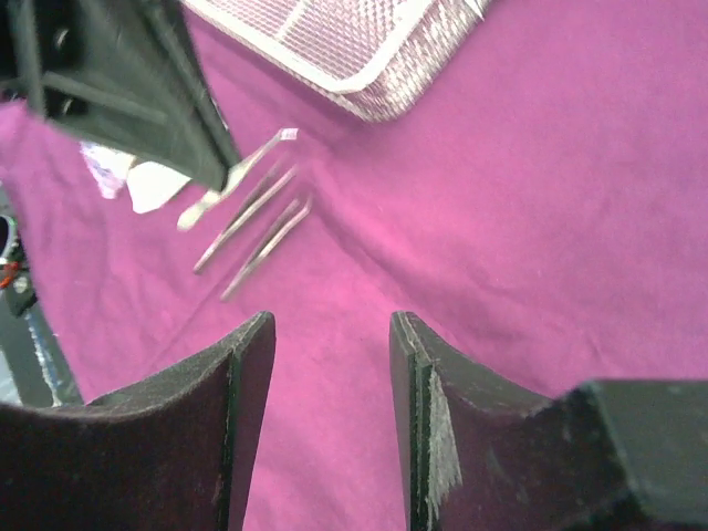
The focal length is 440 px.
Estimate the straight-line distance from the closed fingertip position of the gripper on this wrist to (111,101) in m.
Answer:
0.13

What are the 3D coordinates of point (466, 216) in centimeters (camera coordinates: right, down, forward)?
(7.4, -3.6, 29.1)

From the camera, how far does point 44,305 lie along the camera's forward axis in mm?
475

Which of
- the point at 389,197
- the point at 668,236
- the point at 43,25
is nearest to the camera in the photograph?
the point at 43,25

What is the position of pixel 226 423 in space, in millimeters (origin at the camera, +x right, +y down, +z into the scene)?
(-27, 32, 92)

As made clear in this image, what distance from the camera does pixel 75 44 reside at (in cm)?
16.7

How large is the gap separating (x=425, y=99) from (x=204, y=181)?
19.4 cm

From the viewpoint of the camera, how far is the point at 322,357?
317 millimetres

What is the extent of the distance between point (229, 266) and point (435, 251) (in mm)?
178

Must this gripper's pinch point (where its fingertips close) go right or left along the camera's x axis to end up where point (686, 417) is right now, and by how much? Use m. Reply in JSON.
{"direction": "right", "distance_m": 0.033}

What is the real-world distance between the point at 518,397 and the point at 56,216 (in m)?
0.57

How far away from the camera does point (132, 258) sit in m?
0.43

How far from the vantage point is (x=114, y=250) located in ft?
1.46

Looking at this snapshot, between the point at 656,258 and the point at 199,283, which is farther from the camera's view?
the point at 199,283

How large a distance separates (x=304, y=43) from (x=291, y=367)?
27.9cm

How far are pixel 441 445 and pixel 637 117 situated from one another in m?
0.27

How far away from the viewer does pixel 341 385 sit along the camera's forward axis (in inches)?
12.03

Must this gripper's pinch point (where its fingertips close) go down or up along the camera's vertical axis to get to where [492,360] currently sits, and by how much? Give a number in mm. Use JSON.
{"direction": "down", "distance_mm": 38}

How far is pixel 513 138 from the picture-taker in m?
0.29

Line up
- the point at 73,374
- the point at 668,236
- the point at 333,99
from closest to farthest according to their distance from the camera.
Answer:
the point at 668,236 → the point at 333,99 → the point at 73,374

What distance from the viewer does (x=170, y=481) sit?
63mm

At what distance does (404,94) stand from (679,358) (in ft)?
0.76

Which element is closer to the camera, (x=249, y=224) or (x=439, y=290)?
(x=439, y=290)

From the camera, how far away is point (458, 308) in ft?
0.92

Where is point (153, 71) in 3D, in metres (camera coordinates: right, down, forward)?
(-0.078, -0.077, 0.167)

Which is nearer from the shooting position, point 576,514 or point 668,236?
point 576,514

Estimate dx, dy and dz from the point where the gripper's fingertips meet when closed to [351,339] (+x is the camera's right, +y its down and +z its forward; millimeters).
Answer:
(6, 32, 160)
